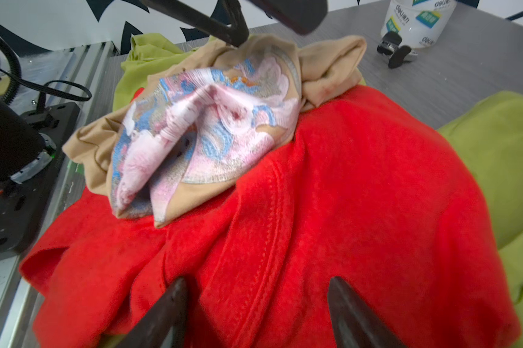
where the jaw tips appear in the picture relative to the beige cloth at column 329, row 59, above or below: below
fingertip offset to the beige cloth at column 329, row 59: right 4.4 centimeters, up 8.7 centimeters, forward 7.9 centimeters
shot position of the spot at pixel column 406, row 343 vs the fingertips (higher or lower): lower
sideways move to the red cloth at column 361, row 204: right 5.4 centimeters
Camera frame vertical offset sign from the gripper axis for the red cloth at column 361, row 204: up
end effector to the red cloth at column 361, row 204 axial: 2.5 centimeters
